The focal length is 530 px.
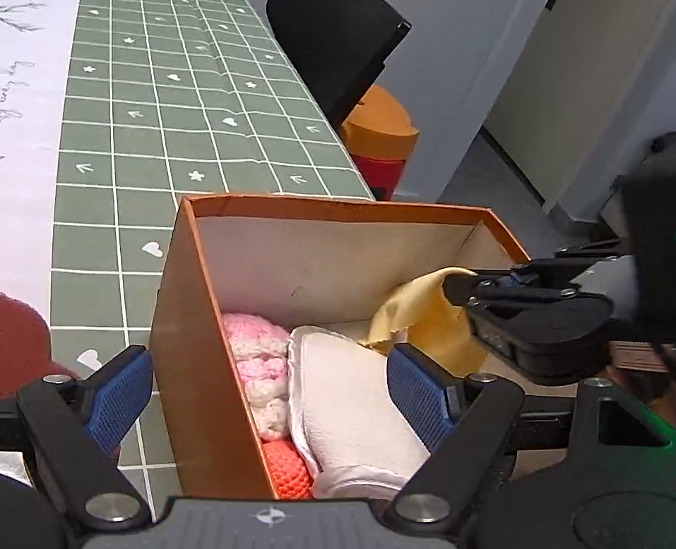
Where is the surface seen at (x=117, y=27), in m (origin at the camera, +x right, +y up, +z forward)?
(-0.287, 0.328, 0.604)

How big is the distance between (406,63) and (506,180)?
1.38 metres

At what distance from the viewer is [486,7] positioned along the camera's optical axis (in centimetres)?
126.8

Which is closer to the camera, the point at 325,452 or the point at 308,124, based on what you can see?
the point at 325,452

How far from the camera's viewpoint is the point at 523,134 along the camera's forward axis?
2622 mm

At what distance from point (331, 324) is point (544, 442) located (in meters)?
0.29

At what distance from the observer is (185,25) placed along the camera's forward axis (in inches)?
26.59

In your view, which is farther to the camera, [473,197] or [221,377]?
[473,197]

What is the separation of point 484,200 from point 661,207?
221.4 cm

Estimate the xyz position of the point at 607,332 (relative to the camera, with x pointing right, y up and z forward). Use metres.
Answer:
(0.104, -0.024, 0.184)

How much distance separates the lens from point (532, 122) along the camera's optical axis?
2561mm

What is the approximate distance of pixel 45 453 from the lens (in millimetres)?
69

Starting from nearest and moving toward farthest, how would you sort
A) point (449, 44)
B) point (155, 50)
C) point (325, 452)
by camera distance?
1. point (325, 452)
2. point (155, 50)
3. point (449, 44)

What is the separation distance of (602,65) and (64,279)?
252.6 cm

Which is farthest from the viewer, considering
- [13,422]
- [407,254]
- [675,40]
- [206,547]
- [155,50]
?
[675,40]

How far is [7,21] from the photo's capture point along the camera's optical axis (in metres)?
0.52

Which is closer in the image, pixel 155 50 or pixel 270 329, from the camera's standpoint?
pixel 270 329

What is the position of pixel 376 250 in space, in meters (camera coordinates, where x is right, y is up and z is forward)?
(0.024, 0.015, 0.337)

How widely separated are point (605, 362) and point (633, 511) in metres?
0.15

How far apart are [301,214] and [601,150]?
2338mm

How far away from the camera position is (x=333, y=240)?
312 mm

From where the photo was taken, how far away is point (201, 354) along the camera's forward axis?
0.721 ft

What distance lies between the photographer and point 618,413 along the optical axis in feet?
0.29
